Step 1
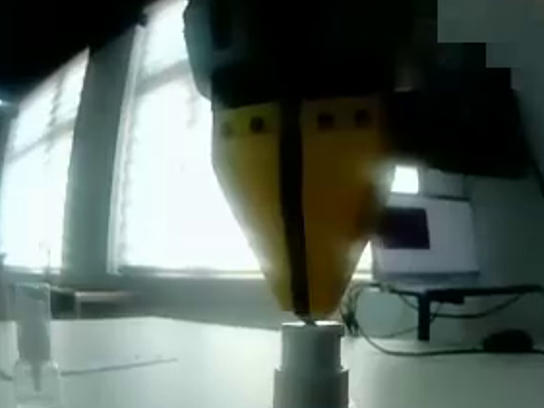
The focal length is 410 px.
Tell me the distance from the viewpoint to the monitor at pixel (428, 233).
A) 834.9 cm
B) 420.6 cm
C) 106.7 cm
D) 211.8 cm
C
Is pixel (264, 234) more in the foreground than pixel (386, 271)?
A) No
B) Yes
B
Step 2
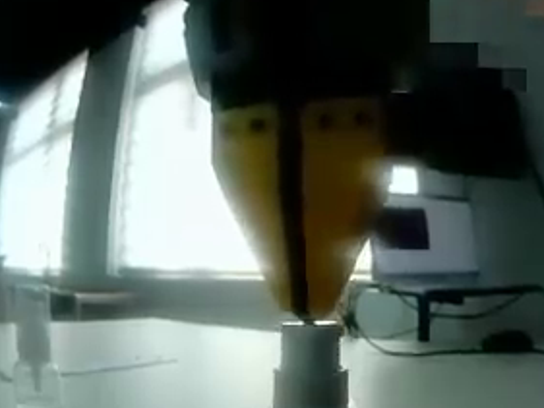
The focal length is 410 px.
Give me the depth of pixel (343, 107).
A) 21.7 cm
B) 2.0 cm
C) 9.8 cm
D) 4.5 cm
C
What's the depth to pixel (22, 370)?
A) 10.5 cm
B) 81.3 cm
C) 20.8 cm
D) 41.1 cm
C
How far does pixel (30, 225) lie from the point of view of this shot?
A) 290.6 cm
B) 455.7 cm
A
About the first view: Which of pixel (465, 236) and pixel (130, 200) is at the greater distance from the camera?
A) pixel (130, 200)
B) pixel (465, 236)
A
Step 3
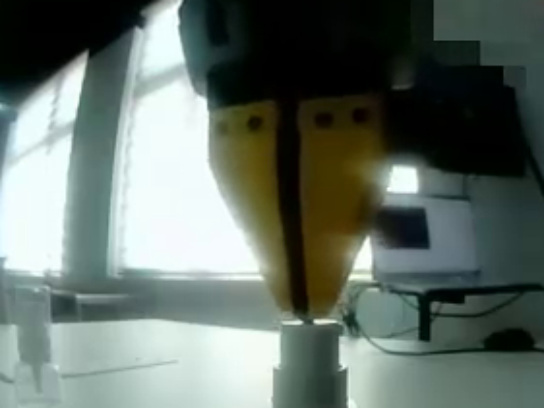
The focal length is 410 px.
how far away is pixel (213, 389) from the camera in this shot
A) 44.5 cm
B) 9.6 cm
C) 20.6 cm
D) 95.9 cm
A
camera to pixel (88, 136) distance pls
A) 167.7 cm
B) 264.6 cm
B
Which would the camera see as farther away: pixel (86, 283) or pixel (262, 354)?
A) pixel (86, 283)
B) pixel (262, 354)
A
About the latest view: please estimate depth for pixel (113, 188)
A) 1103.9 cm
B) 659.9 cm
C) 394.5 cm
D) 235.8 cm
D
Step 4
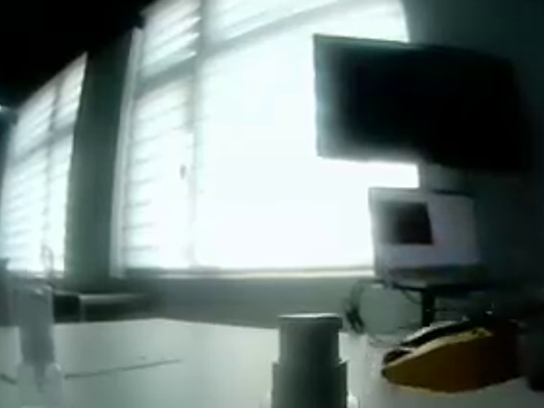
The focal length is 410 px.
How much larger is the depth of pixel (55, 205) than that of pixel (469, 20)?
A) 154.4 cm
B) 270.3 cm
A
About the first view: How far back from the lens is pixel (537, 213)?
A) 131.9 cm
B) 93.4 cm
B
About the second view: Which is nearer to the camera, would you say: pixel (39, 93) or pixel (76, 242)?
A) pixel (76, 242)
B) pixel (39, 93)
A
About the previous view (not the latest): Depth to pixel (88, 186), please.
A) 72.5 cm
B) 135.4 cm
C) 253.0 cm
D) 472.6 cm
C
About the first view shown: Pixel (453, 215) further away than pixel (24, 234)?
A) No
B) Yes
A
